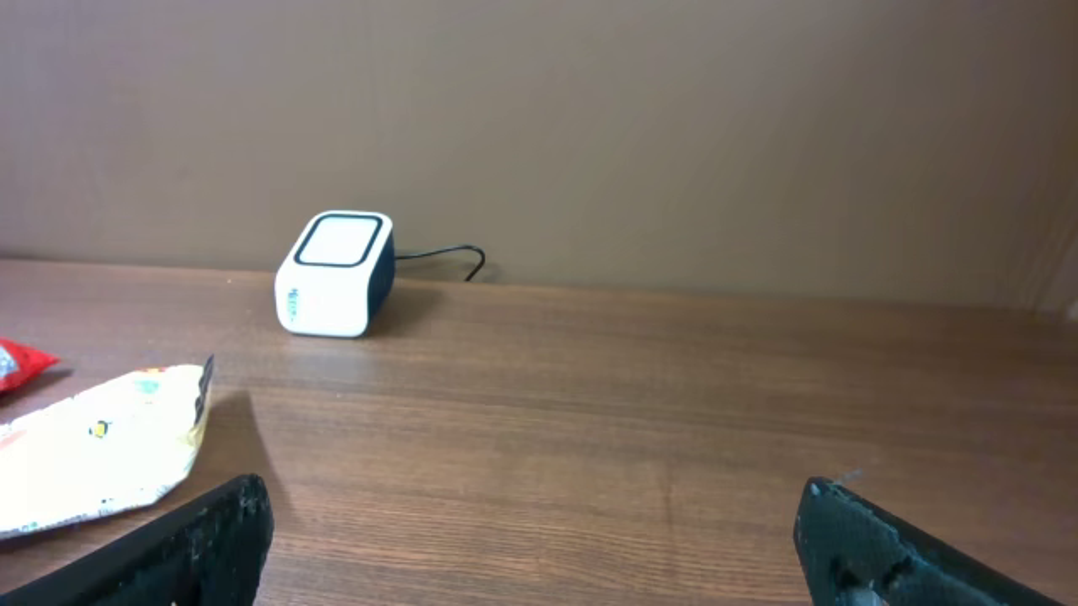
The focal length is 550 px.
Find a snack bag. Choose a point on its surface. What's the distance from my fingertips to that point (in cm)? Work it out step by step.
Where the fingertips would meet: pixel (532, 502), depth: about 9.5 cm
Snack bag: pixel (98, 453), depth: about 31.0 cm
Ahead = object depth - fingertip depth = 31.0 - 9.5 = 21.5 cm
Right of the fingertips: about -24.9 cm
Down from the fingertips: about 5.2 cm
Total distance = sqrt(ahead^2 + right^2 + down^2) = sqrt(21.5^2 + (-24.9)^2 + 5.2^2) = 33.3 cm
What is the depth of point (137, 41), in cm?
56.3
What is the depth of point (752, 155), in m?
0.562
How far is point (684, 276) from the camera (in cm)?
62.8
